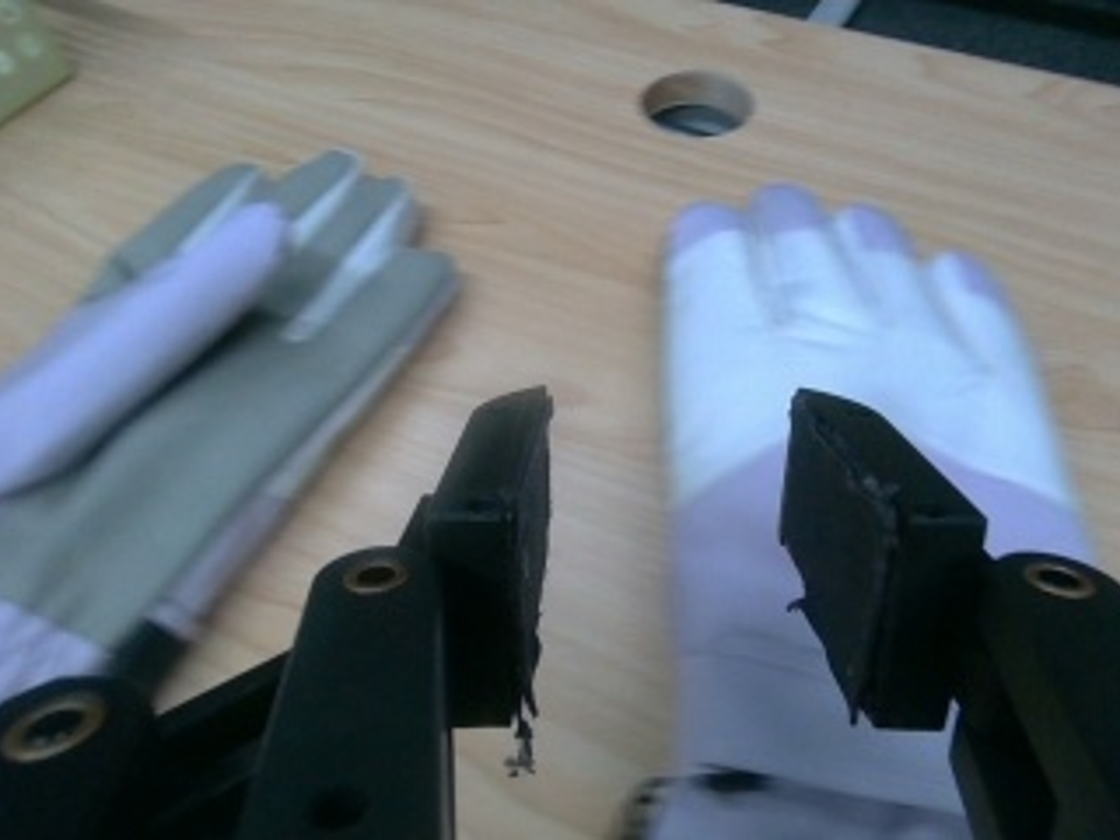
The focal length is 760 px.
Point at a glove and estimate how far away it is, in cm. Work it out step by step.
Location: (68, 516)
Endpoints: (11, 370), (216, 600)
Size in the image = √((216 − 11)² + (600 − 370)²) = 308 px
Real size ≈ 8.4 cm
Depth = focal length × real size / size in the image = 760 × 8.4 / 308 = 20.7 cm
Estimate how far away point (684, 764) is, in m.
0.156
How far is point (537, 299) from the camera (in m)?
0.272
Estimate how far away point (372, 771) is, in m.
0.046
